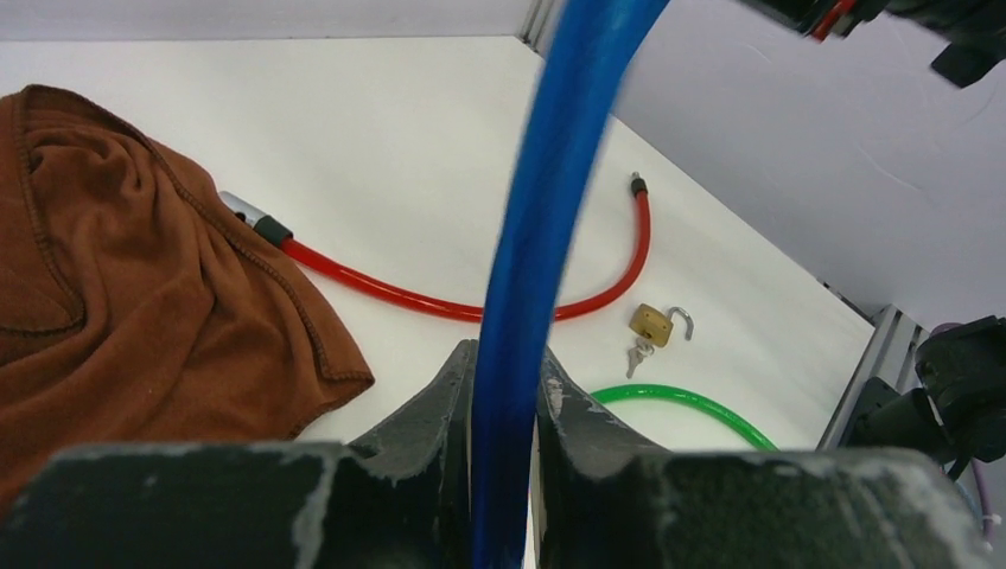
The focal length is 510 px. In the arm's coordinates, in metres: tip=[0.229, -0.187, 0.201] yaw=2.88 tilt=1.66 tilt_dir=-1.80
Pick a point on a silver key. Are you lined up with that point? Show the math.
Silver key: pixel (641, 350)
Where the gripper would land if lowered straight down: (387, 556)
Gap right in the image ≈ 0.196 m
Gap up in the image ≈ 0.192 m
Image right, in the arm's axes = (cos(yaw), sin(yaw)) = (cos(2.88), sin(2.88)) = (-0.966, 0.259)
Image up, in the arm's axes = (-sin(yaw), cos(yaw)) = (-0.259, -0.966)
Move = gap right × image right + gap up × image up = 0.196 × (-0.966, 0.259) + 0.192 × (-0.259, -0.966) = (-0.239, -0.135) m
Goal = tip + move = (0.229, -0.187) + (-0.239, -0.135) = (-0.010, -0.322) m
Distance to move = √((-0.239)² + (-0.135)²) = 0.274 m
Lined up (within 0.02 m)? 0.274 ≥ 0.02, so no
